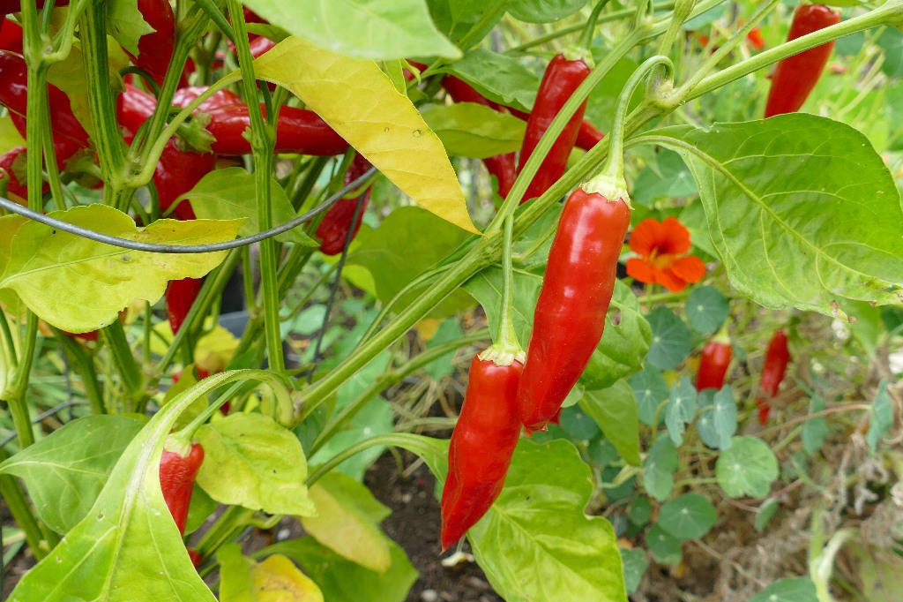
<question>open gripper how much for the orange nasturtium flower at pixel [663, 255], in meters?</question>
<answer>Around 0.048 m</answer>
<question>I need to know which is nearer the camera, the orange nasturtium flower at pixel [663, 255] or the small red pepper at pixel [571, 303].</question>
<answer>The small red pepper</answer>
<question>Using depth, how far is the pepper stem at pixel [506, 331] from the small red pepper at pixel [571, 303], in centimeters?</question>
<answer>Around 2.9 cm</answer>
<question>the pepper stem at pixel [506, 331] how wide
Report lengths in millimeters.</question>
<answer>Around 3 mm</answer>
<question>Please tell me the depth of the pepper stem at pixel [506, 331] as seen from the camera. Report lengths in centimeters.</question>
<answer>Around 25.0 cm</answer>
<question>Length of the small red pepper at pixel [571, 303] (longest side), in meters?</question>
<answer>Around 0.067 m</answer>
